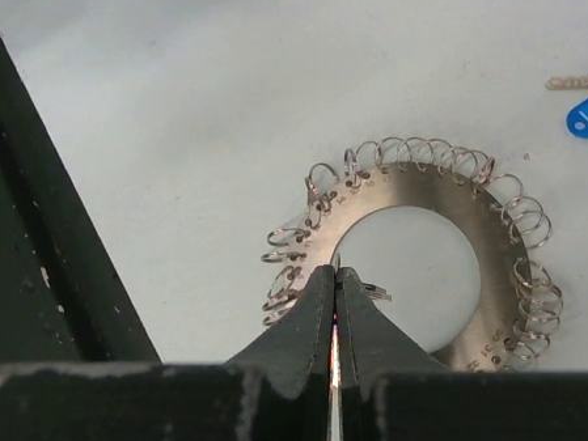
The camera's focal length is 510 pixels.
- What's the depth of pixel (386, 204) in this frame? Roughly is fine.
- 30 cm
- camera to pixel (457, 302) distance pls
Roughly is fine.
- 28 cm
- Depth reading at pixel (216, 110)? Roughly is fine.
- 34 cm
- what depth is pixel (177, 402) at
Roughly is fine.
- 3 cm
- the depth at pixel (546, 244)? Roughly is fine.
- 27 cm
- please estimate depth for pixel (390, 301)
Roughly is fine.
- 29 cm
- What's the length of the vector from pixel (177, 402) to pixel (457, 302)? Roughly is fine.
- 26 cm
